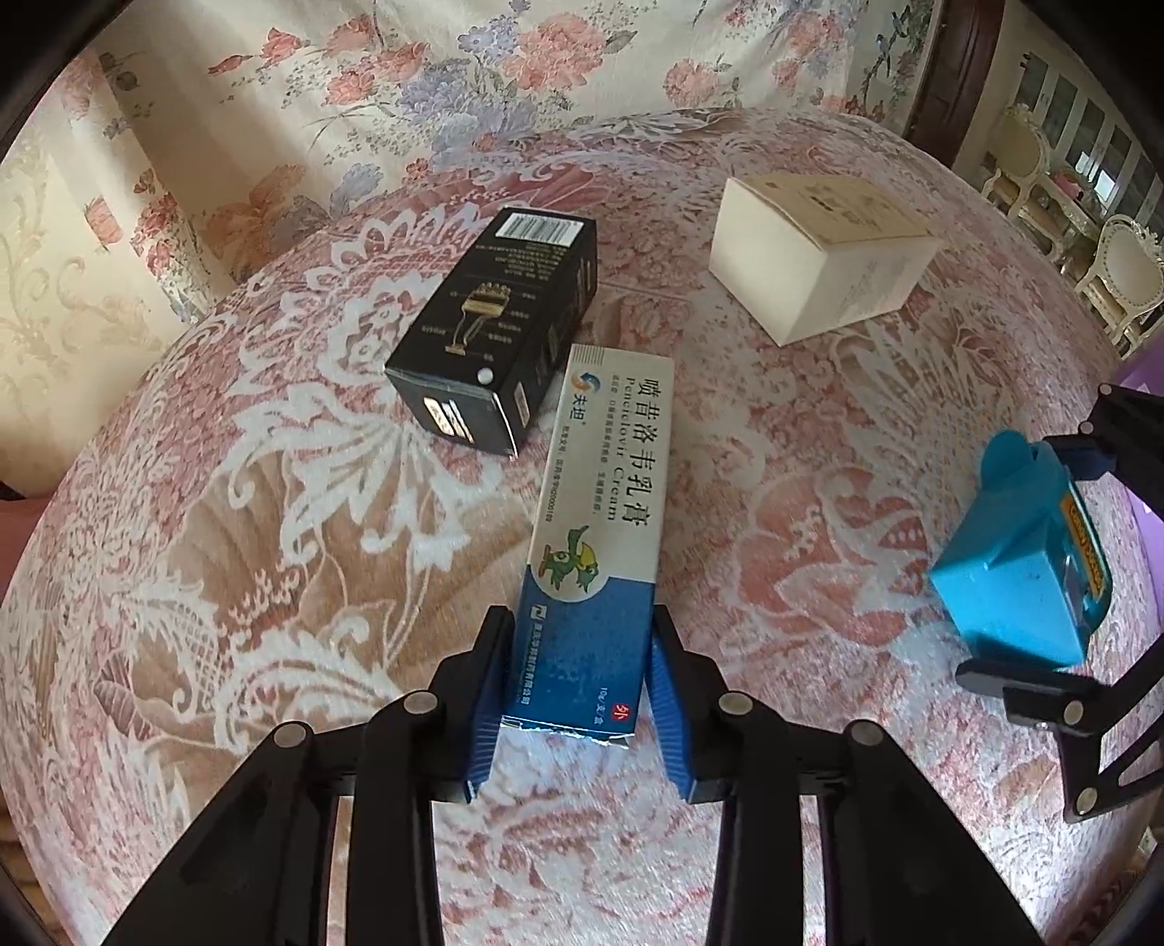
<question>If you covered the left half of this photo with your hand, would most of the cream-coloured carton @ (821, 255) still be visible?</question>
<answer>yes</answer>
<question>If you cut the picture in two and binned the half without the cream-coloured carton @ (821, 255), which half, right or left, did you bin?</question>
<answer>left</answer>
